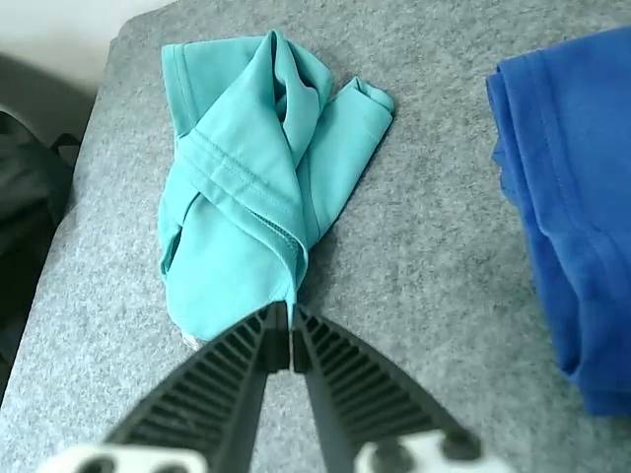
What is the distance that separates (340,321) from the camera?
237 millimetres

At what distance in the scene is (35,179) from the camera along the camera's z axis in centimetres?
43.2

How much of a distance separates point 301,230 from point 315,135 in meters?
0.069

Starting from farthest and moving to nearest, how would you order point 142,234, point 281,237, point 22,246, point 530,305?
point 22,246, point 142,234, point 281,237, point 530,305

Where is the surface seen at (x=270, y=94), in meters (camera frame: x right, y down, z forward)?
(-0.026, -0.088, 0.272)

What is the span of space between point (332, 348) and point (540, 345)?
0.113 metres

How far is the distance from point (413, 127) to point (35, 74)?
56.7cm

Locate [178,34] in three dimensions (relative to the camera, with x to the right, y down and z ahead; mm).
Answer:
(-138, -207, 457)

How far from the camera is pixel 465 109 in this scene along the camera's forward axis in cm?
24.1

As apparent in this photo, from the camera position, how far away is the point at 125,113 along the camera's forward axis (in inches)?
18.22

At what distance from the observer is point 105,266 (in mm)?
382

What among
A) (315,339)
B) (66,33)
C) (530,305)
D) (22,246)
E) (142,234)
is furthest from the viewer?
(66,33)

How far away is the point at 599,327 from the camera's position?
148 mm

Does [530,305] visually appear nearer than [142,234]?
Yes

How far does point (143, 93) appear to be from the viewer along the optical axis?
0.456m

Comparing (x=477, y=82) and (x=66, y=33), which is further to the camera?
(x=66, y=33)

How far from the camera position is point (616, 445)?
15.8cm

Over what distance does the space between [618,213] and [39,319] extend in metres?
0.446

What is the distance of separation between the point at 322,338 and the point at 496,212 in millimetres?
133

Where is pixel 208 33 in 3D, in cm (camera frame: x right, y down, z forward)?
(-10.1, -19.5, 42.7)

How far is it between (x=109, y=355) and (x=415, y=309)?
0.786 ft

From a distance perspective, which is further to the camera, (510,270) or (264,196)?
(264,196)

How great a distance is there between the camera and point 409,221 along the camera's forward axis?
236mm
